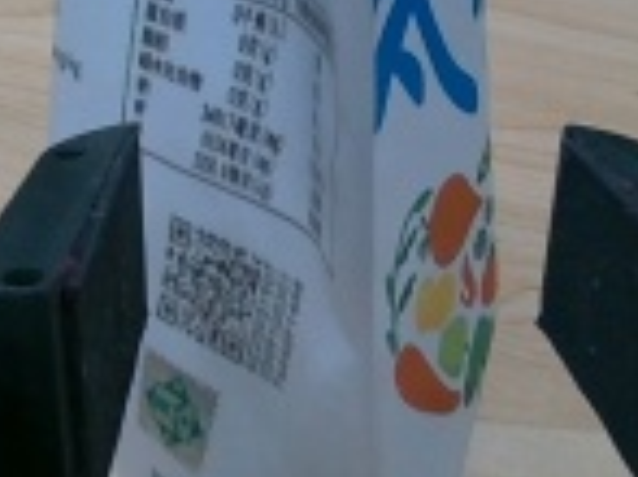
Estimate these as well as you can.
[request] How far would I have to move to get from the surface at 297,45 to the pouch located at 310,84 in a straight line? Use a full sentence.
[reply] In the real scene, the surface at 297,45 and the pouch located at 310,84 are separated by 0.005m, point to point.
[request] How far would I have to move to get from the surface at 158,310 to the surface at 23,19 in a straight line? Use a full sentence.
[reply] In the real scene, the surface at 158,310 and the surface at 23,19 are separated by 0.227m, point to point.
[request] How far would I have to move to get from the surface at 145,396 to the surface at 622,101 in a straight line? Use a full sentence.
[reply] In the real scene, the surface at 145,396 and the surface at 622,101 are separated by 0.211m, point to point.
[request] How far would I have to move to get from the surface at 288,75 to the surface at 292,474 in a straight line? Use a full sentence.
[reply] In the real scene, the surface at 288,75 and the surface at 292,474 are separated by 0.044m, point to point.
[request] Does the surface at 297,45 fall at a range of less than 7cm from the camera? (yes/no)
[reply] no
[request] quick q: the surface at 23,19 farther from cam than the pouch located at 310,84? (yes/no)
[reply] yes
